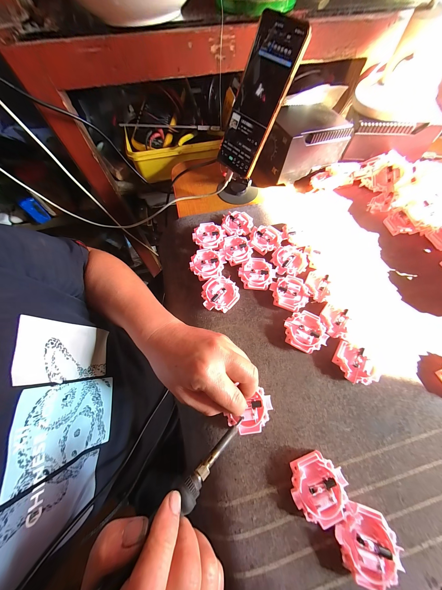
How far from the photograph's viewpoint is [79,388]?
224mm

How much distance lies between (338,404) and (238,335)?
14.5 cm

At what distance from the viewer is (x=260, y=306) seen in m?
0.279

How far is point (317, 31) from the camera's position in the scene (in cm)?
32.0

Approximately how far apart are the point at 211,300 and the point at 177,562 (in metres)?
0.221

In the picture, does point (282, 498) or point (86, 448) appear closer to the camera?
point (282, 498)

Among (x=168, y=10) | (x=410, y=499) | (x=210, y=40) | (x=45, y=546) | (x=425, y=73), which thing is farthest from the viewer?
(x=425, y=73)

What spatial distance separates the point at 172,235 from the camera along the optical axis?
1.138ft

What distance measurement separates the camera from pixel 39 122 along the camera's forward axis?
32.6 cm

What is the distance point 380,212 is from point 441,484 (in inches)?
15.36

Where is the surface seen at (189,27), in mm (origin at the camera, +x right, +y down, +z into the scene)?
(-47, -407, 286)

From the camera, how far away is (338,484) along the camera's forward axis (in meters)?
0.190

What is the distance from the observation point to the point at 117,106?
50.6 centimetres

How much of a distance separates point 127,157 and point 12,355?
18.02 inches

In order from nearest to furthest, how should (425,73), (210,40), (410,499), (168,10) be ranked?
(410,499)
(168,10)
(210,40)
(425,73)

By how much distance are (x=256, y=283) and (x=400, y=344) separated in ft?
0.691

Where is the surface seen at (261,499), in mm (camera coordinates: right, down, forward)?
(41, 209, 192)

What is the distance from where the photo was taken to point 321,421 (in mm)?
221

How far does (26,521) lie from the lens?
15.3 centimetres

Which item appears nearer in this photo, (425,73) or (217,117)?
(425,73)

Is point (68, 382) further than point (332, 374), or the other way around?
point (332, 374)

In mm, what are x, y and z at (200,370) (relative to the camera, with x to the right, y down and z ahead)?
(-19, 69, 172)

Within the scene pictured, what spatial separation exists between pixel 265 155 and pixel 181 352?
408mm
